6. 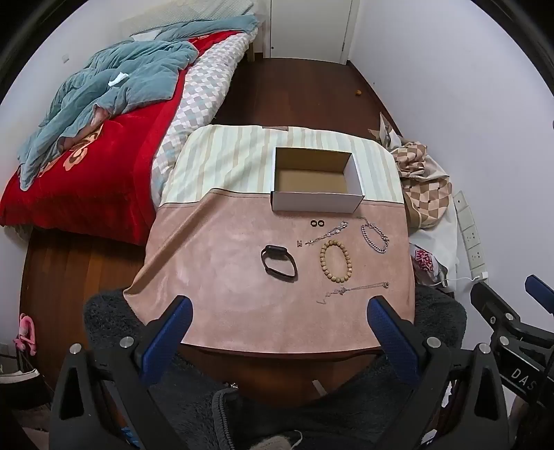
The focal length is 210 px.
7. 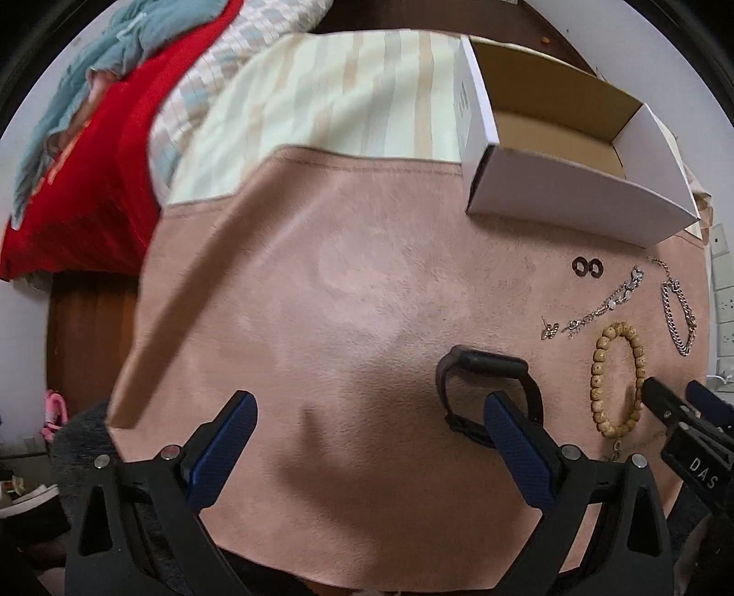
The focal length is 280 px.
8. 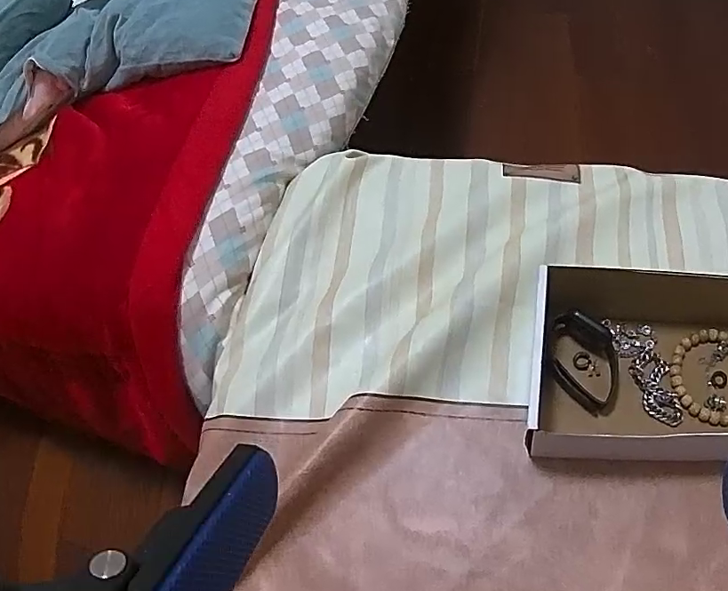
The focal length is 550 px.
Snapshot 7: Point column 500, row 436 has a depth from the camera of 95 millimetres.
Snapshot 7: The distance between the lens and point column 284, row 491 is 155 millimetres.
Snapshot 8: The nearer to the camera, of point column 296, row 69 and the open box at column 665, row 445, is the open box at column 665, row 445.
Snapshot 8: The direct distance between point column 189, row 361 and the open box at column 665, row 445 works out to 392 millimetres.
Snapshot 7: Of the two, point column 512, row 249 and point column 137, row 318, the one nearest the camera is point column 512, row 249.
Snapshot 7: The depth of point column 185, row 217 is 191 millimetres.
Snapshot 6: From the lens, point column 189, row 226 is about 403 millimetres away.
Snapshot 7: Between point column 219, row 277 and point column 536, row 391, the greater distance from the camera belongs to point column 219, row 277.
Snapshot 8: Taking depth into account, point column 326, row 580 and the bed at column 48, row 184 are 537 millimetres apart.
